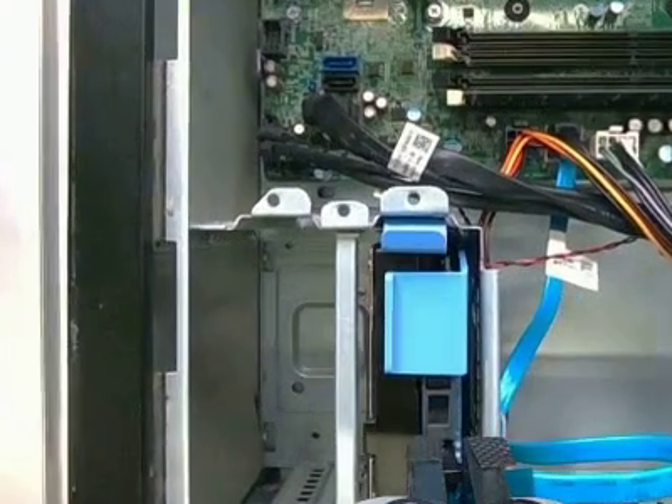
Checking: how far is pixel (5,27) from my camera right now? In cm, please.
approximately 35.5cm
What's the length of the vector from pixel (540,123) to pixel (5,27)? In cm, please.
approximately 27.5cm
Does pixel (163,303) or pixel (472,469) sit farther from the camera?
pixel (163,303)
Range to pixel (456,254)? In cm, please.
approximately 18.0cm
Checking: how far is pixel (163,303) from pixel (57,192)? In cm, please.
approximately 21.7cm
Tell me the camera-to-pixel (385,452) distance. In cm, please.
approximately 17.8cm
